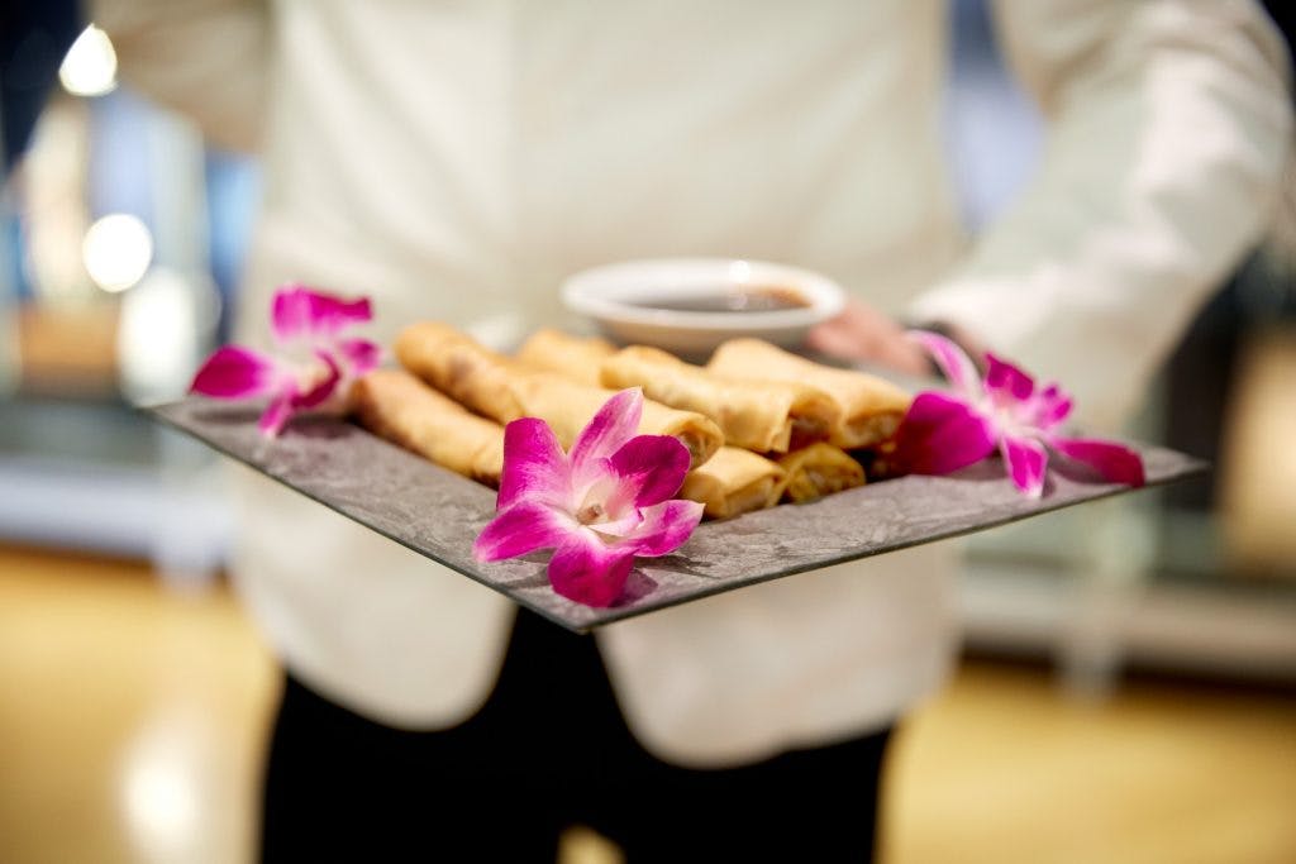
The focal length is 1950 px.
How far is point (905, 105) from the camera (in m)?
0.813
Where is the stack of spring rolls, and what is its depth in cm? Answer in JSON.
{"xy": [704, 407], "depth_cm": 64.6}
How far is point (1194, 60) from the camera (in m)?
0.800
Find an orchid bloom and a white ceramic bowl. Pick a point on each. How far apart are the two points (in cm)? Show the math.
Orchid bloom: pixel (1000, 424), depth ≈ 65.3 cm
White ceramic bowl: pixel (703, 302), depth ≈ 69.6 cm
Offset in the image plane ≈ 10.7 cm
Depth offset = 69.6 - 65.3 = 4.3 cm
Total distance = √(offset in the image plane² + depth offset²) = √(10.7² + 4.3²) = 11.5 cm
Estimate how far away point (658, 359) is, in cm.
66.6
